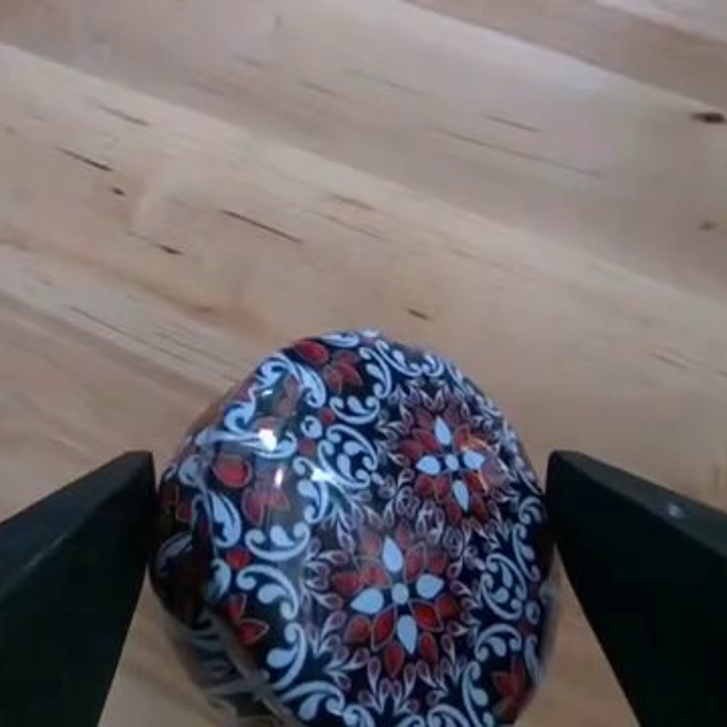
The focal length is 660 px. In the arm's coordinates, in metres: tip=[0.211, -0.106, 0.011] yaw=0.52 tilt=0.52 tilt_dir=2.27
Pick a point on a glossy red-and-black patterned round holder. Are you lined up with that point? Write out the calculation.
Glossy red-and-black patterned round holder: at (350, 568)
Spot straight below the gripper: (364, 479)
Gap right in the picture ≈ -0.002 m
Gap up in the picture ≈ -0.012 m
Picture right, in the arm's axes = (cos(yaw), sin(yaw)) = (cos(0.52), sin(0.52)) = (0.868, 0.497)
Picture up, in the arm's axes = (-sin(yaw), cos(yaw)) = (-0.497, 0.868)
Move = gap right · picture right + gap up · picture up = -0.002 · (0.868, 0.497) + (-0.012) · (-0.497, 0.868) = (0.004, -0.011) m
Goal = tip + move = (0.211, -0.106) + (0.004, -0.011) = (0.215, -0.117) m
Length of the move = √(0.004² + (-0.011)²) = 0.012 m
Lined up (within 0.02 m)? 0.012 < 0.02, so yes
